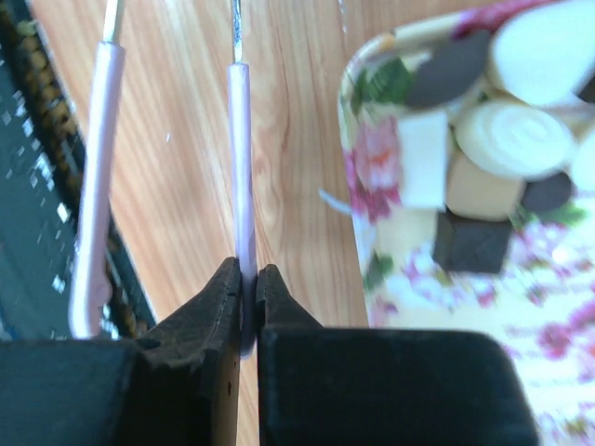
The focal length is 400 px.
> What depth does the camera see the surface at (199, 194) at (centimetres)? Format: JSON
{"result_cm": 17.8}
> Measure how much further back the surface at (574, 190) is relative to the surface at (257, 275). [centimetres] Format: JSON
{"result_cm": 3.2}
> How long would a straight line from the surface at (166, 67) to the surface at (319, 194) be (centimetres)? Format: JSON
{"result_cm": 8.2}
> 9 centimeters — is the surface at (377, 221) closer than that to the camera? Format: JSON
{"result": false}
